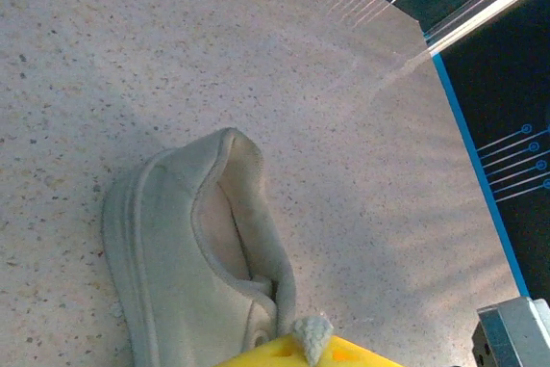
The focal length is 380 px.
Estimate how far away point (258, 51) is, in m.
0.363
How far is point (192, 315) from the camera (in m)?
0.176
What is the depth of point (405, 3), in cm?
69.3
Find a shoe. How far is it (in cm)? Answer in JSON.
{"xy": [199, 265], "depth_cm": 17.3}
